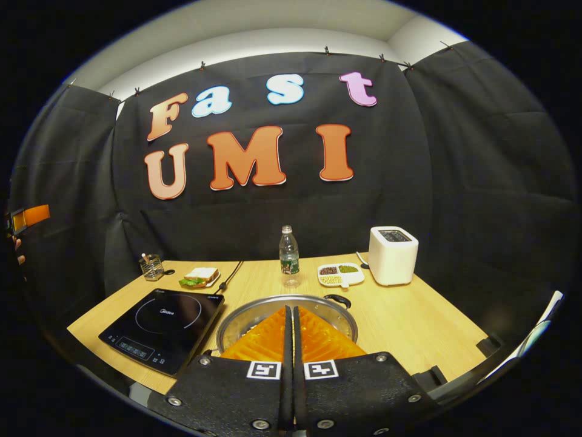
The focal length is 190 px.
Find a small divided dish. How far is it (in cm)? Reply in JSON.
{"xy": [333, 278], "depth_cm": 60.9}
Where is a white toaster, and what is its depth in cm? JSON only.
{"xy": [392, 255], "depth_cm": 49.4}
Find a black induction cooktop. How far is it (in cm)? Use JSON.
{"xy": [157, 331], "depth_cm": 29.9}
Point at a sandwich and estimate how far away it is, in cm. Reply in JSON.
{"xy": [204, 275], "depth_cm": 63.6}
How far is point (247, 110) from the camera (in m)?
0.787
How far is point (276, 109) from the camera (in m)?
0.785
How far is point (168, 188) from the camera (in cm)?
87.0
